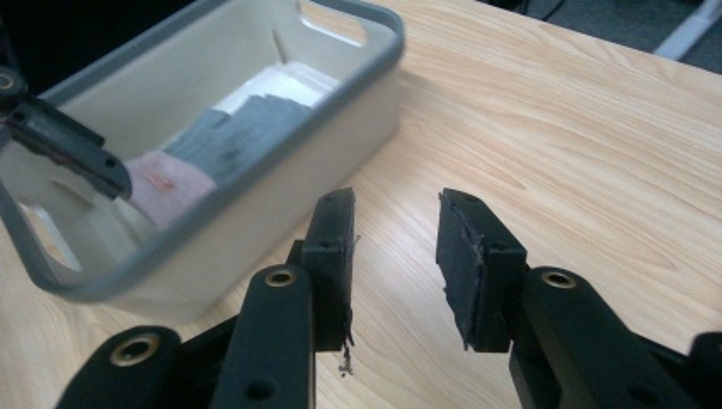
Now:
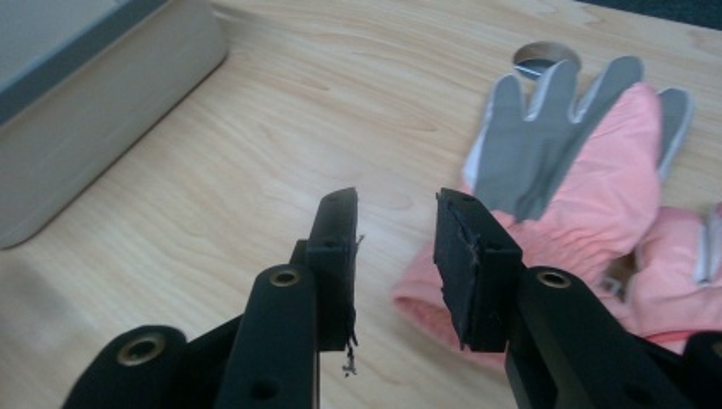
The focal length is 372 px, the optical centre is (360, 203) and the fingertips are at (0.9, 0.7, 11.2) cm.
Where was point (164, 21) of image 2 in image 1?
[366, 101]
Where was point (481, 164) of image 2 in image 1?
out of view
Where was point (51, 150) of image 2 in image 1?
[240, 235]
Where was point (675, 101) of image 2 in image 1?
out of view
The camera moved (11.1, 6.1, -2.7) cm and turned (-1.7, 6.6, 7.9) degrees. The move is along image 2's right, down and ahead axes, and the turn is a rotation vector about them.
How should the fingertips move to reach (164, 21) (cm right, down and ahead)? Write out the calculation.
Same point in image 1: (366, 101)
Lens distortion: small
With the camera's turn undone = (366, 101) rotated by (1.7, -6.6, -7.9) degrees = (308, 91)
Disparity in x = 308 - 164 = 144 px
Pixels from centre = 308 - 360 = -52 px
Depth = (focal length × move right - pixels from centre × move ahead) / disparity = (372 × 11.1 - (-52) × (-2.7)) / 144 = (4129.2 - 140.4) / 144 = 3988.8 / 144 = 27.7 cm
Right of the camera ≈ -14.8 cm
Down from the camera ≈ -13.8 cm
From the fingertips = (right, down, depth) - fingertips = (-14.8, -13.8, 27.7) - (0.9, 0.7, 11.2) = (-15.7, -14.5, 16.5) cm
Would the fingertips close on that exact spot? no
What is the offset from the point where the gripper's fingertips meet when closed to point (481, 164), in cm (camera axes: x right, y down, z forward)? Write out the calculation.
Same point in image 1: out of view, so can't triangulate
Estimated depth ≈ 21.4 cm
Right of the camera = (x - centre x) × depth / focal length = (481 - 360) × 21.4 / 372 = 7.0 cm
Down from the camera = (y - centre y) × depth / focal length = (164 - 203) × 21.4 / 372 = -2.2 cm
From the fingertips = (right, down, depth) - fingertips = (7.0, -2.2, 21.4) - (0.9, 0.7, 11.2) = (6.1, -2.9, 10.2) cm
Would the fingertips close on that exact spot? no
